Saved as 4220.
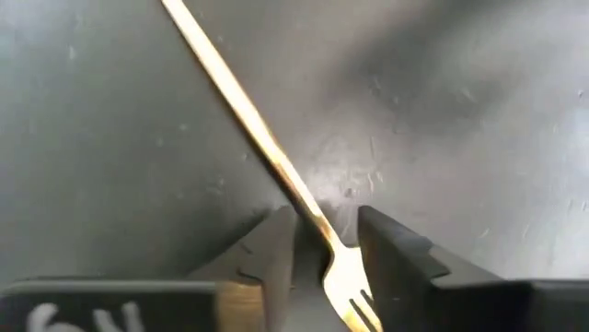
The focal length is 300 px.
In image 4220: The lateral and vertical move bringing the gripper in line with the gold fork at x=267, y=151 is 0.023 meters left and 0.019 meters up.
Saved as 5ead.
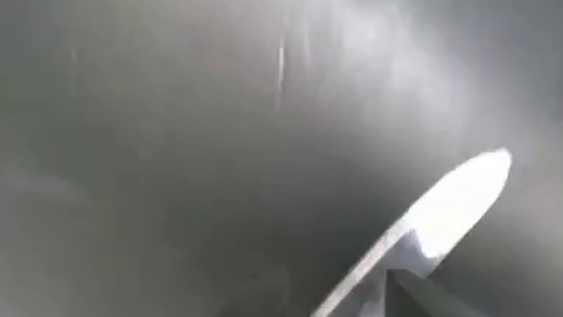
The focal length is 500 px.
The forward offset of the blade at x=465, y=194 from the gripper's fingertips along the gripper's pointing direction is 0.047 meters.
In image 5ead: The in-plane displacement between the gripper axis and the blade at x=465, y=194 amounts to 0.042 meters right and 0.005 meters up.
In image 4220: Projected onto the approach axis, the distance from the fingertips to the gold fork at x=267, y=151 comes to 0.019 meters.
